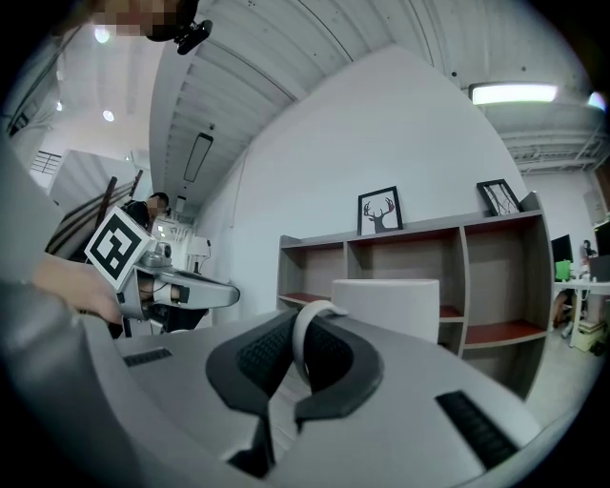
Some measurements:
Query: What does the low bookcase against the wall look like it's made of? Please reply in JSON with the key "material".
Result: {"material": "wood"}
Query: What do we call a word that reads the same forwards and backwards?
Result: A word that reads the same in both directions is called a palindrome.
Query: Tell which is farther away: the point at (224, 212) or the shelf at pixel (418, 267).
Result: point at (224, 212)
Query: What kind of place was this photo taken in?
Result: It looks like an indoor workspace or office with white walls and a high white ceiling.
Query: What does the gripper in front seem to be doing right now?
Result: Gripping a white cup's handle
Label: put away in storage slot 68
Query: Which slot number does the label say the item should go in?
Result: Slot 68
